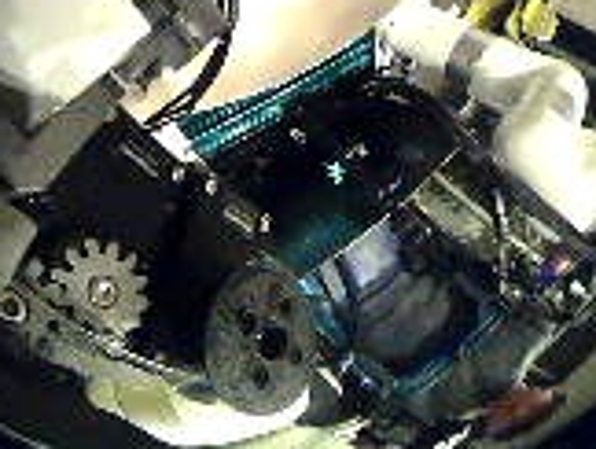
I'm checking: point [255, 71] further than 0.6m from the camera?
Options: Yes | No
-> No
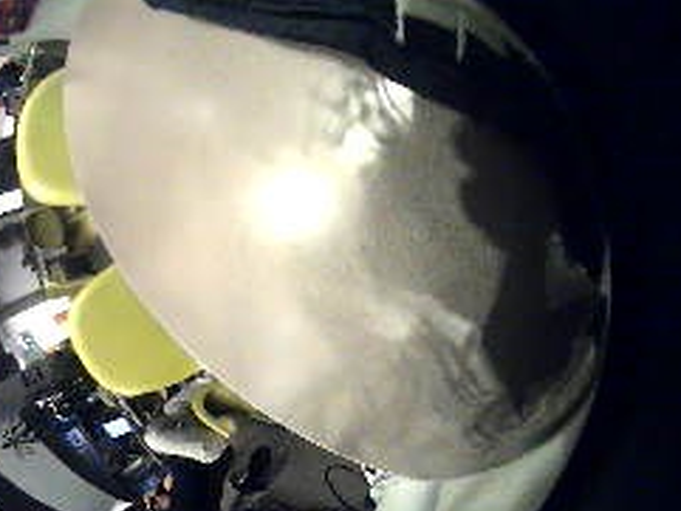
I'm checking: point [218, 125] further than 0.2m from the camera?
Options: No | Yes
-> No
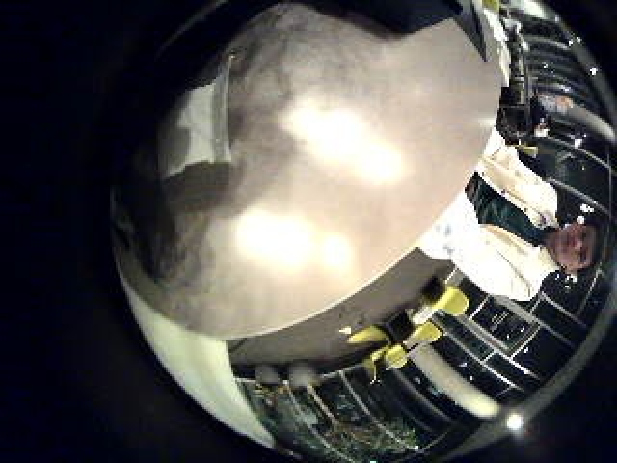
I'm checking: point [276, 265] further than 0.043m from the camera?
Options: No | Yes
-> Yes
